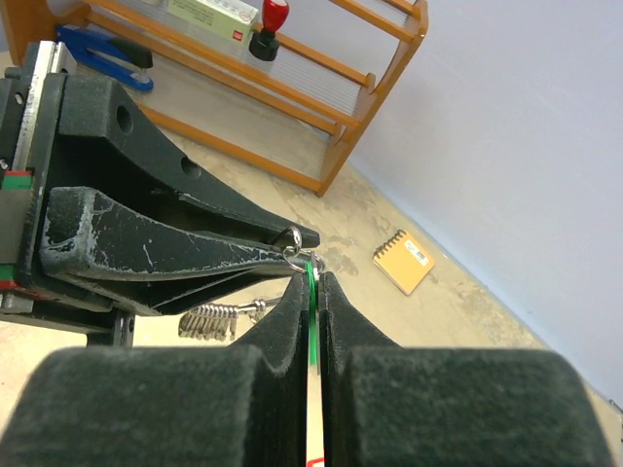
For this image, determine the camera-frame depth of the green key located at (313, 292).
12.1 cm

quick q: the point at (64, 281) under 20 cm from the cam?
yes

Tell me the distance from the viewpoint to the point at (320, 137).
74.9 cm

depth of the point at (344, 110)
56.9 cm

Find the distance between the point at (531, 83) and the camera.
53.3 cm

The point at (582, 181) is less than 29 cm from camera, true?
no

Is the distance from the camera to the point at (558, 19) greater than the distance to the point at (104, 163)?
yes

